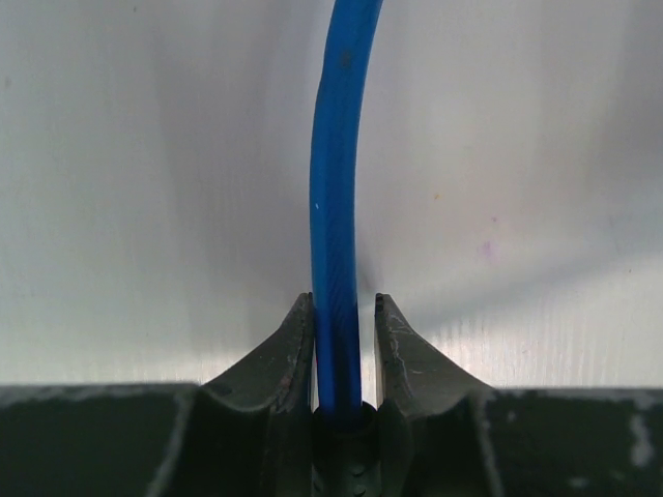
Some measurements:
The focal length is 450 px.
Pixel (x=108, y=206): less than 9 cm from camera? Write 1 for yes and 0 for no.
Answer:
0
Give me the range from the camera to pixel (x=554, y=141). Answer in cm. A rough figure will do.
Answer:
15 cm.
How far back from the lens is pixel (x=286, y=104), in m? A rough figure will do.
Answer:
0.14 m.
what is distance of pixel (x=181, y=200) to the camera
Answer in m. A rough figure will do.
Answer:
0.14 m.
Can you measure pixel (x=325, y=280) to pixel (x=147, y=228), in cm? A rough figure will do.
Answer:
6 cm.
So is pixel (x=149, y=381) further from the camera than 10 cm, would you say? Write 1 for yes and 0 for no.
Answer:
1
